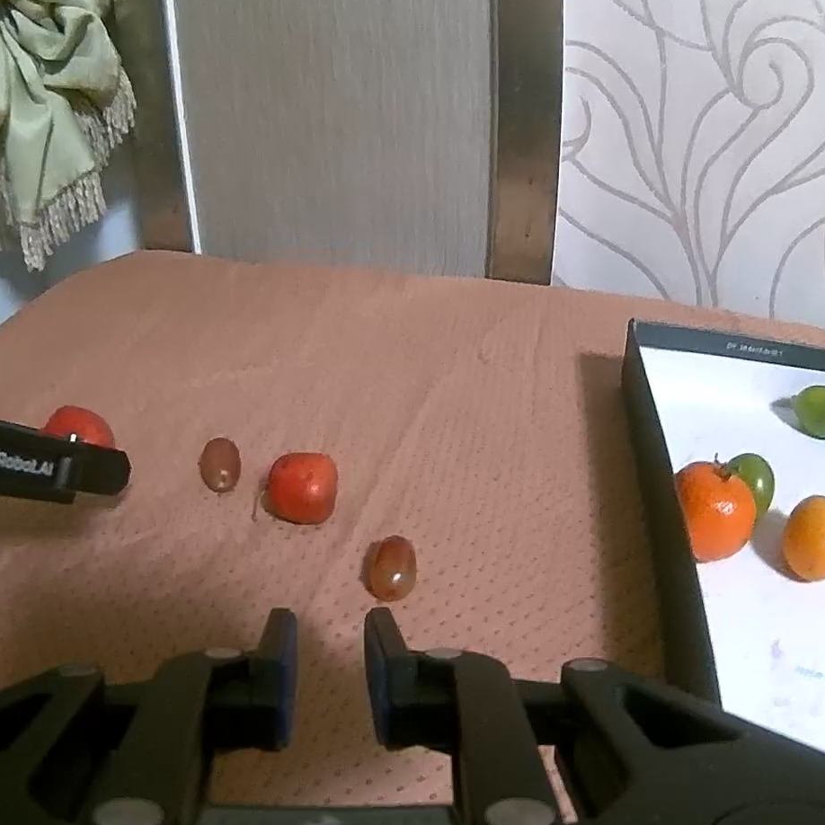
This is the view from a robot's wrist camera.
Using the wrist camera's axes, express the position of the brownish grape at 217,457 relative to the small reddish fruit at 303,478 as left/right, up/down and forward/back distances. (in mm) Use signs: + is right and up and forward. -40, +9, +32
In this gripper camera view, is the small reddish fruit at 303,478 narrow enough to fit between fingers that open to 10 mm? no
